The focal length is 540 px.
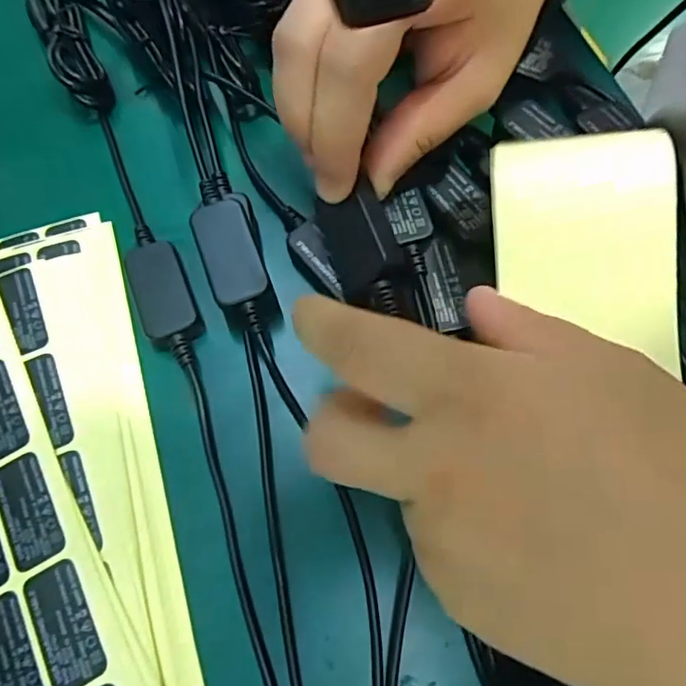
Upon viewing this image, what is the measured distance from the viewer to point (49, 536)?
0.18 m

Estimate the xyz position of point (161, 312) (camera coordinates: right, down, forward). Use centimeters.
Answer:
(-7.0, -1.2, 20.9)

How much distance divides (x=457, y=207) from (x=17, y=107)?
22.4cm

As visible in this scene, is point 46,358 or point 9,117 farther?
point 9,117

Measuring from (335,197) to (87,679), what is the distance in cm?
17.2

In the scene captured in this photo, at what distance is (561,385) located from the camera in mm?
119

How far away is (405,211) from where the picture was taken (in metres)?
0.21

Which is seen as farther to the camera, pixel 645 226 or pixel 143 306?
pixel 143 306

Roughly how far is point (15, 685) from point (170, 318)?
0.13 m

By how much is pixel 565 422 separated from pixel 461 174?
0.14 m

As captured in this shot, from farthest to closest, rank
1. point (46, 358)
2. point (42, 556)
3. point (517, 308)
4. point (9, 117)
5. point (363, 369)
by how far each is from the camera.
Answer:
point (9, 117)
point (46, 358)
point (42, 556)
point (517, 308)
point (363, 369)

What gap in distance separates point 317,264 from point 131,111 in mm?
128

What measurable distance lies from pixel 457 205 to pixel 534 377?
11.9 cm

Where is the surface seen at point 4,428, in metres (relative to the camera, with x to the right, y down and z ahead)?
(-0.124, 0.031, 0.196)

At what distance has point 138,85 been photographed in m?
0.26

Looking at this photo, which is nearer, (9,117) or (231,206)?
(231,206)

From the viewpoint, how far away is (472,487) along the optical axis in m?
0.12

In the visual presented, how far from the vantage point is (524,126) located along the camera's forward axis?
0.724 feet

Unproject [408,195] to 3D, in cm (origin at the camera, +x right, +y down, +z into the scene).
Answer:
(2.6, -5.8, 21.1)

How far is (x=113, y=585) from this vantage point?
179mm

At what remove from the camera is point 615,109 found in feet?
0.76

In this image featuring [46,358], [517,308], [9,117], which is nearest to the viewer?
[517,308]

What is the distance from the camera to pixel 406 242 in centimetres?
20.5
